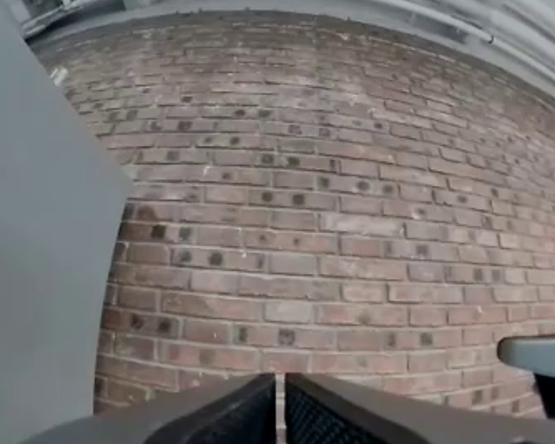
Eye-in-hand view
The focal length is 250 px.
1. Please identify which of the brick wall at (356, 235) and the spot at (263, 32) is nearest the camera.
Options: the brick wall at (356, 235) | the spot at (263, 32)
the brick wall at (356, 235)
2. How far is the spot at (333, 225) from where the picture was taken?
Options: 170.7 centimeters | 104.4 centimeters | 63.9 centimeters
63.9 centimeters
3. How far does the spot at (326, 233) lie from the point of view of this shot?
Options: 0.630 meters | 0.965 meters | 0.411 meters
0.630 meters
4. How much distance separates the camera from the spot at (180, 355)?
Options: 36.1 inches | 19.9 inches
19.9 inches
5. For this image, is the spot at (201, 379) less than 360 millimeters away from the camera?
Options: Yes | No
No
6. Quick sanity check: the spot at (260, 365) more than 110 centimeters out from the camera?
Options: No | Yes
No
